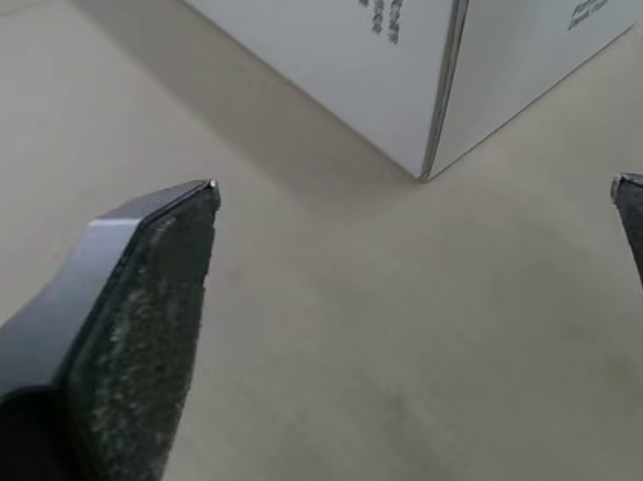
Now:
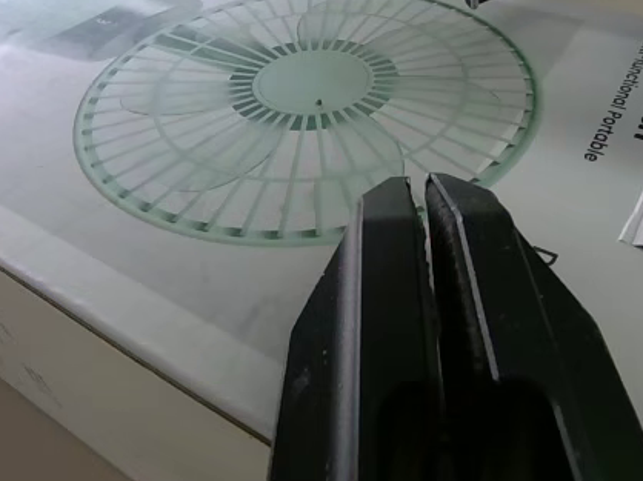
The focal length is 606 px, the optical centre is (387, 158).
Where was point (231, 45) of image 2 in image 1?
out of view
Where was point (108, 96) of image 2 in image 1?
out of view
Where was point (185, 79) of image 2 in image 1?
out of view
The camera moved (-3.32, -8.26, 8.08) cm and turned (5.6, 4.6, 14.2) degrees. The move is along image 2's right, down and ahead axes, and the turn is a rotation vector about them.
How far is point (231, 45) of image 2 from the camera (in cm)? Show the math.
Match in image 1: out of view, so can't triangulate
Depth by eye ≈ 16.4 cm
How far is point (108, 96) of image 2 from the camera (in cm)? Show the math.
Match in image 1: out of view, so can't triangulate
Depth by eye ≈ 14.4 cm
